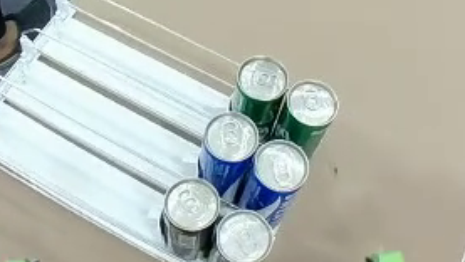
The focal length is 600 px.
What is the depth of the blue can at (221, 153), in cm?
55.4
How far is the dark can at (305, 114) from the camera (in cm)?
56.4
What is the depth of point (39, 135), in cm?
69.3
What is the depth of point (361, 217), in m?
0.68
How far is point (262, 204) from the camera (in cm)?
57.7
